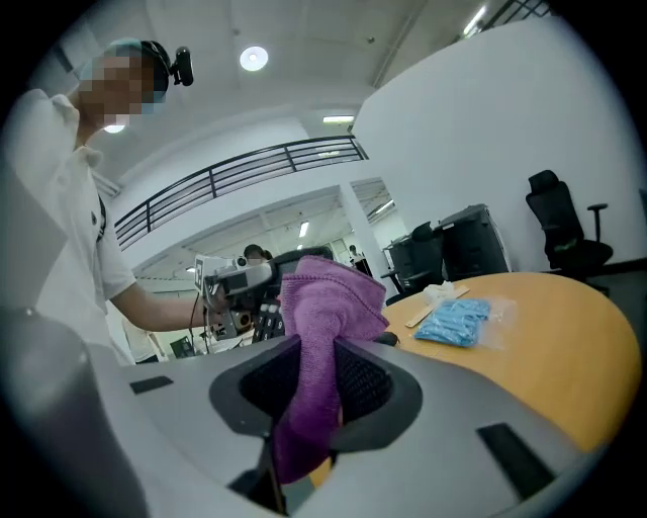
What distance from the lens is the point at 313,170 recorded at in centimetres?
248.0

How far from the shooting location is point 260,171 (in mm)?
2507

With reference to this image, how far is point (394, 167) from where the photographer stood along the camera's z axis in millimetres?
2260

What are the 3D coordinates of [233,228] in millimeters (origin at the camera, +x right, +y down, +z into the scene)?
(-1741, -679, 2814)

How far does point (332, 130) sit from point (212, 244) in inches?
201.77

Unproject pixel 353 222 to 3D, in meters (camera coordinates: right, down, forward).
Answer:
(0.602, -0.698, 2.600)

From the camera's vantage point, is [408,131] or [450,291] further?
[408,131]

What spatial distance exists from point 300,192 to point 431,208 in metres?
2.101

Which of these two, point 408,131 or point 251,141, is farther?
point 251,141

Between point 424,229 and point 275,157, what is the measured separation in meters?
2.851

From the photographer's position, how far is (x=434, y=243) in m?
1.356

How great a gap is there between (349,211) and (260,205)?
1.521 m

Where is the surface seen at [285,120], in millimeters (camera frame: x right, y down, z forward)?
(-803, -3378, 2844)

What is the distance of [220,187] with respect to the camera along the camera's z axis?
7.567ft

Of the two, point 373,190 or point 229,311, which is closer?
point 229,311

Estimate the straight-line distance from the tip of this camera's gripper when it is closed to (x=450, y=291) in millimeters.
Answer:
756

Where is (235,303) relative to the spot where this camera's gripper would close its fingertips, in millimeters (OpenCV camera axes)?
(-127, 13, 115)

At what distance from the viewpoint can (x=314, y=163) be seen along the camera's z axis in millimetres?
2737

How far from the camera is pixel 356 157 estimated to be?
296.0 centimetres

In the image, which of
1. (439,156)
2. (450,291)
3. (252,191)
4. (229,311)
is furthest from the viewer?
(252,191)

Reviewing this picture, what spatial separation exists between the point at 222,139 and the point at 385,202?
5.131 metres

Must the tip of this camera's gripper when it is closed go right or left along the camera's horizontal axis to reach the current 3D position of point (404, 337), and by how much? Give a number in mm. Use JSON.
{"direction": "right", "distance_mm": 322}

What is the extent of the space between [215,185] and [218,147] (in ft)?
3.368

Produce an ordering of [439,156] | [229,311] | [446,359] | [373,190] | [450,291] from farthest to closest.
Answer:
1. [373,190]
2. [439,156]
3. [450,291]
4. [446,359]
5. [229,311]

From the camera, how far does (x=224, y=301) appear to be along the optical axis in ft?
0.701

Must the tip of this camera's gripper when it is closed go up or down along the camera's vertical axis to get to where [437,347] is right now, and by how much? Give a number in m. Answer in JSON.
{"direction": "down", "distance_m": 0.203}

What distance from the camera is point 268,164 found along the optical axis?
253.1cm
